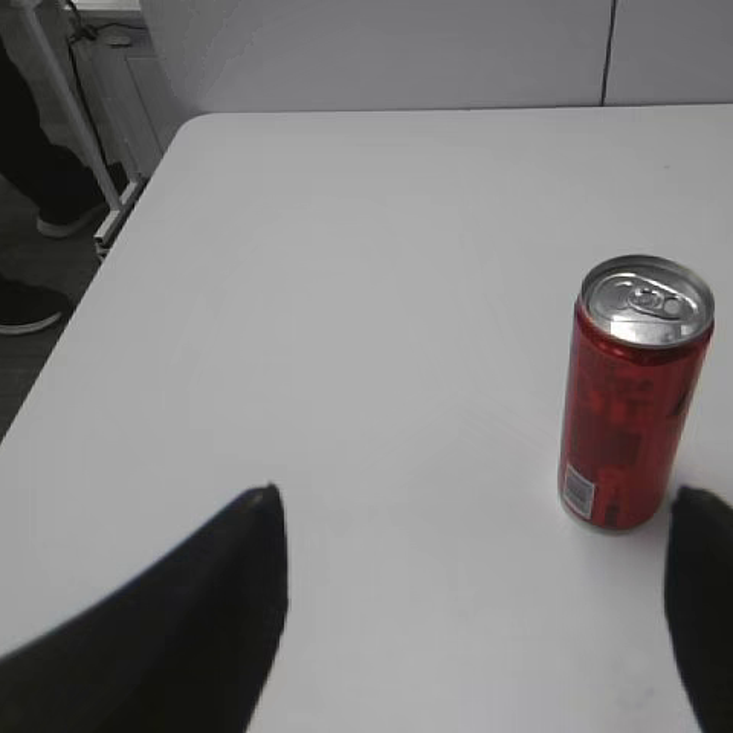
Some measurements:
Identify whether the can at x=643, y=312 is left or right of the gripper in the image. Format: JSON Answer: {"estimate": "right"}
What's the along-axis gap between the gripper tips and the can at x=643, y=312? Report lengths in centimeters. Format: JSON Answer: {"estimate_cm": 17.8}
